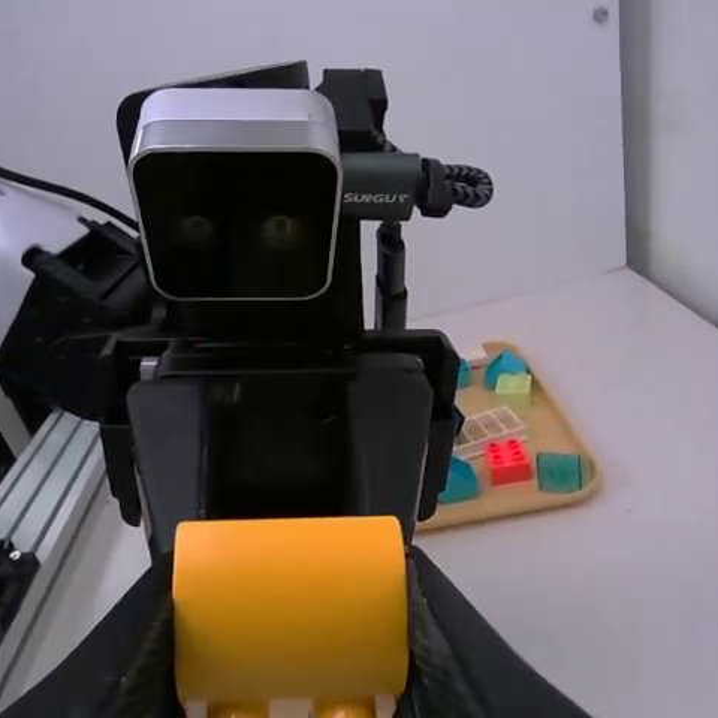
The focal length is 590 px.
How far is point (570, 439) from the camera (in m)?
0.510
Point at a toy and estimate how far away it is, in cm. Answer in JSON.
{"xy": [509, 462], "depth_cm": 48.2}
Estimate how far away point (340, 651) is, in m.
0.077
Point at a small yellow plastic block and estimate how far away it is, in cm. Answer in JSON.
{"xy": [512, 388], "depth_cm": 57.5}
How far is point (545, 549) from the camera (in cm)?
42.6
